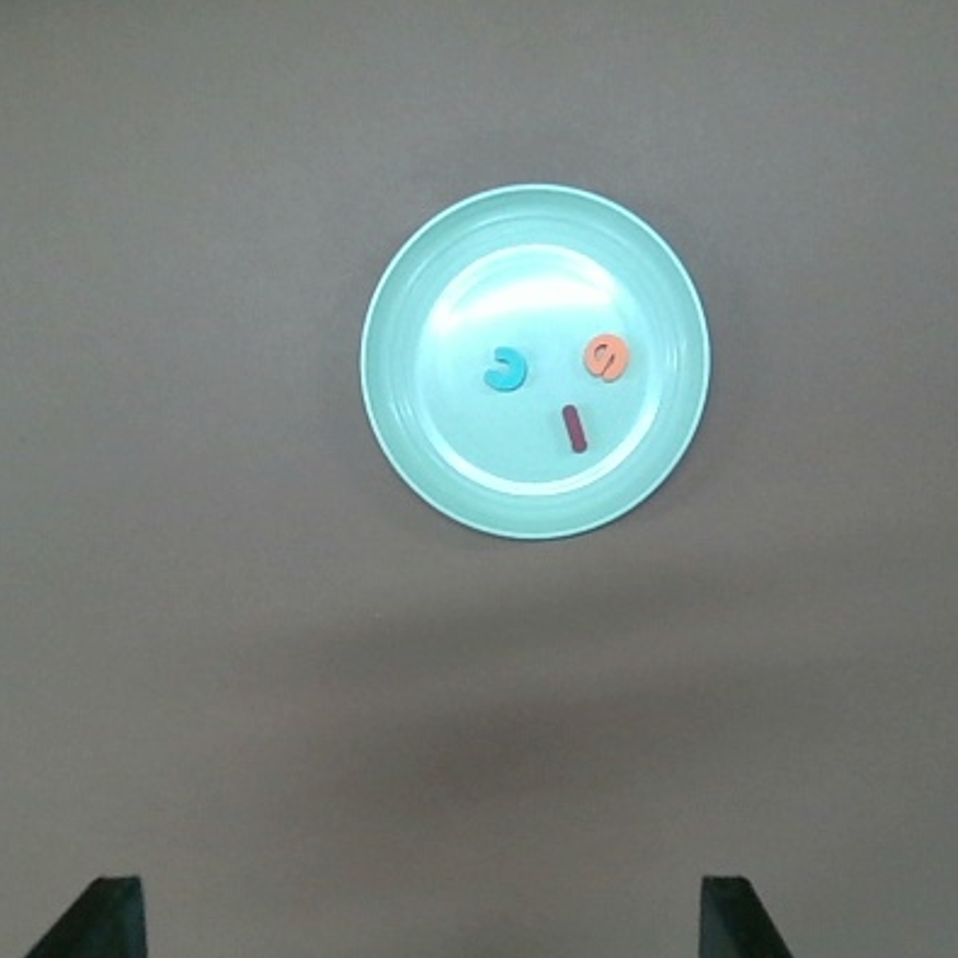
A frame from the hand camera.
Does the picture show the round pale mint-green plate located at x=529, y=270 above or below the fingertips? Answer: above
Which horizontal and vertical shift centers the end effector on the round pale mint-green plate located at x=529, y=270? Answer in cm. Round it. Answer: right: 4 cm / up: 18 cm
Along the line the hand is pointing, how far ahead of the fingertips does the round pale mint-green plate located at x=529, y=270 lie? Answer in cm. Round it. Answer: 39 cm
